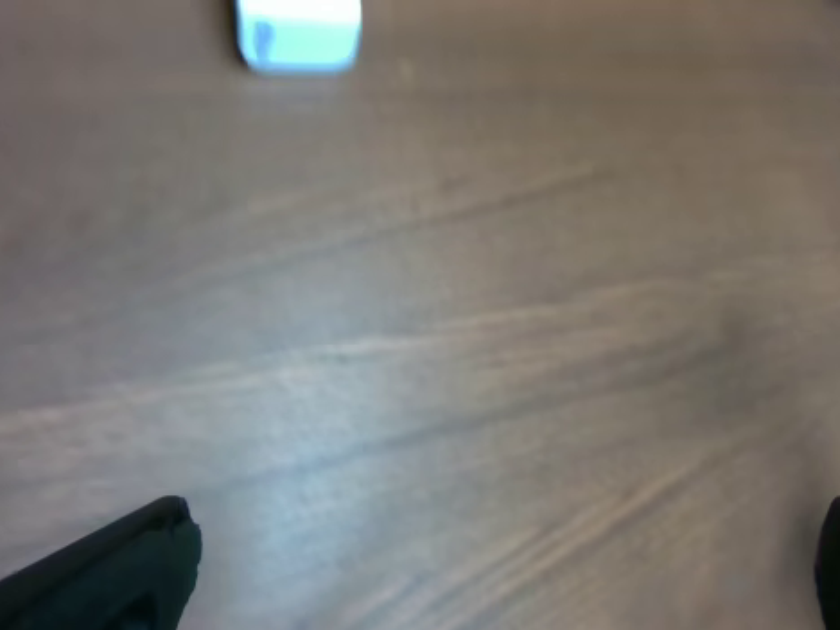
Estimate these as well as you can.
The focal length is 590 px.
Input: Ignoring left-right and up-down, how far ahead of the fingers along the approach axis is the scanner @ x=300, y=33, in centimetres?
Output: 41.5cm
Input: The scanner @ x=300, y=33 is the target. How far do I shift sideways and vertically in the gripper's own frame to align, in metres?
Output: 0.135m left, then 0.077m up
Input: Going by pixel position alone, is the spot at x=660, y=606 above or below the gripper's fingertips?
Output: below
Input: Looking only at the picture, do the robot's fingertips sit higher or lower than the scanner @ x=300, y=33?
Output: lower
